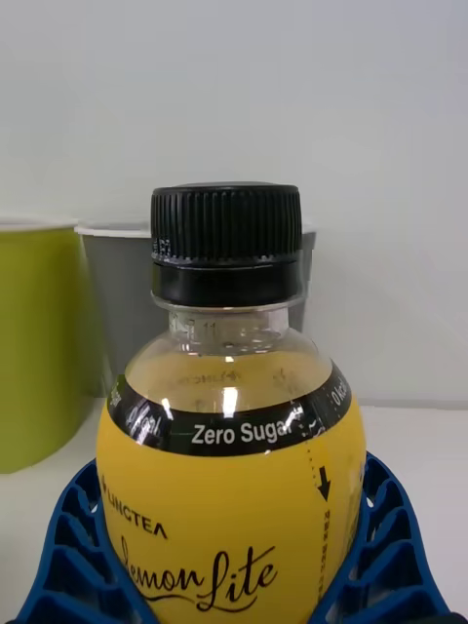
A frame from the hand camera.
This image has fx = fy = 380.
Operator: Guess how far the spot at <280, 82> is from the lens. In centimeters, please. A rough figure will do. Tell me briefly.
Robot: Roughly 37 cm from the viewpoint.
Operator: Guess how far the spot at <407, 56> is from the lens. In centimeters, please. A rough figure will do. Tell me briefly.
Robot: Roughly 36 cm from the viewpoint.
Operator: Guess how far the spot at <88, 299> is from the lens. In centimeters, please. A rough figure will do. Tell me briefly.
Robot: Roughly 45 cm from the viewpoint.
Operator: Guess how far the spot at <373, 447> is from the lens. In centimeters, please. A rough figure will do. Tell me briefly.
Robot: Roughly 41 cm from the viewpoint.
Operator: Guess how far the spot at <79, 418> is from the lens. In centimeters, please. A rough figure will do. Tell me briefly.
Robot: Roughly 43 cm from the viewpoint.
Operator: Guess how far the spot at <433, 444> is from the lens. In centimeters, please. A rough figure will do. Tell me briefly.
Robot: Roughly 41 cm from the viewpoint.
